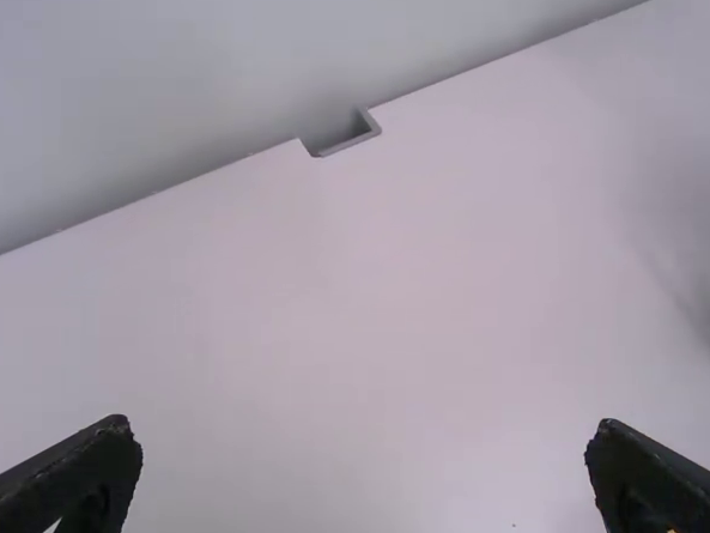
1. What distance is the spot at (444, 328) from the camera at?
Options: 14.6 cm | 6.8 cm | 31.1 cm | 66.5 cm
31.1 cm
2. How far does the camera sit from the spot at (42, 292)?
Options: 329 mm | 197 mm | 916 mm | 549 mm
329 mm
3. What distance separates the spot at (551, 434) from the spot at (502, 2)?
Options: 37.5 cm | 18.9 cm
37.5 cm
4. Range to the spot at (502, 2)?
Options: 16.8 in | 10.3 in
16.8 in
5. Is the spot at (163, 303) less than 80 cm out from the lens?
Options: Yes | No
Yes
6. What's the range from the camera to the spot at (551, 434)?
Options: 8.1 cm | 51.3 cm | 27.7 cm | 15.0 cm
27.7 cm
